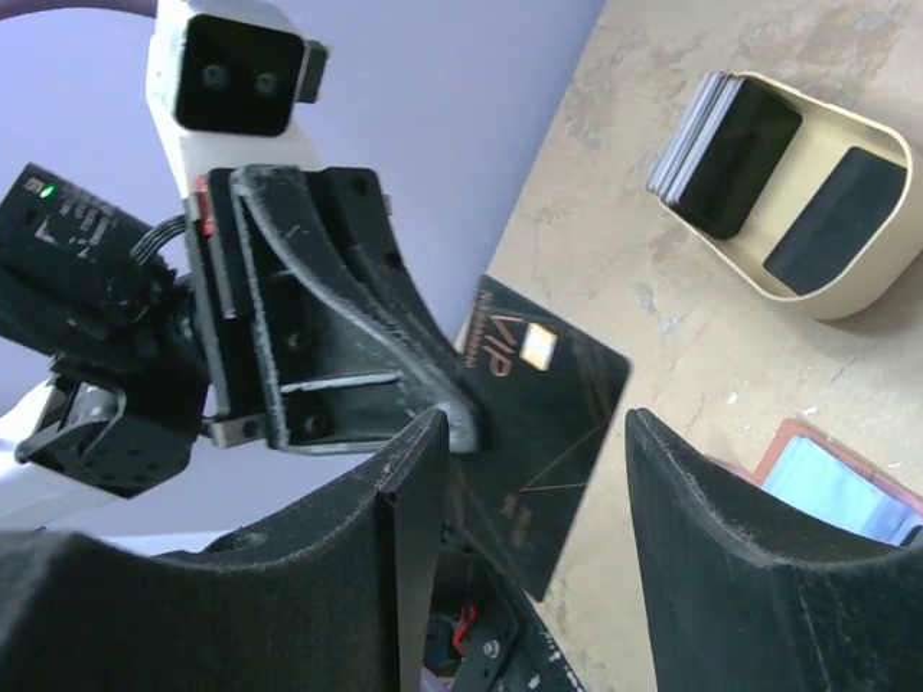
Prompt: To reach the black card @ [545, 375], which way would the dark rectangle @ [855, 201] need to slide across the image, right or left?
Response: left

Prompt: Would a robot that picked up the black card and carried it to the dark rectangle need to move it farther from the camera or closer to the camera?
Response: farther

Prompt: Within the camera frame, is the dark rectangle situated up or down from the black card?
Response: up

